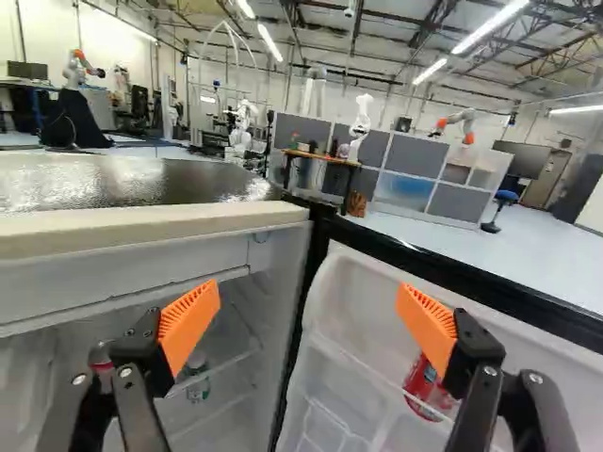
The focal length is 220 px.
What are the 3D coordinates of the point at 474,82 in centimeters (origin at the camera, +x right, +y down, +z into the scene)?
(486.4, -462.4, 659.1)

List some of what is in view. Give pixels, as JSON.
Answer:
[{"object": "green-and-clear container", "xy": [198, 377]}]

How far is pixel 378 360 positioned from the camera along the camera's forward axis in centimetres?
32.3

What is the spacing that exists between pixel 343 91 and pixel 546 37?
194.01 inches

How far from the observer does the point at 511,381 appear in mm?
103

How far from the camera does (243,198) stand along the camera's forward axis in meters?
0.357

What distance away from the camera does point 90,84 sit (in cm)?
474.2

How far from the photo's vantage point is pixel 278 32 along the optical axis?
21.066ft

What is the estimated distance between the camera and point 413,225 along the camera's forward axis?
3314 millimetres

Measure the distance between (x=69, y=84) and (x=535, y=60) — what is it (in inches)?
397.87

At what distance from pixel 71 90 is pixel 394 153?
5309 mm

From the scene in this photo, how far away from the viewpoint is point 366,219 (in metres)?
3.193

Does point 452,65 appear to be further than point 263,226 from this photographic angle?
Yes

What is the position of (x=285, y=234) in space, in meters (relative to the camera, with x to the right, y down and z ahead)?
(-0.047, -0.003, 0.410)

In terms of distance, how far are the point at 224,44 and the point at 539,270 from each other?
27.189 ft

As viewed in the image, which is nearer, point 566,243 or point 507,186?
point 566,243

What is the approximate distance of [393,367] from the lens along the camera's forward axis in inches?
12.19

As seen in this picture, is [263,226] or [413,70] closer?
[263,226]
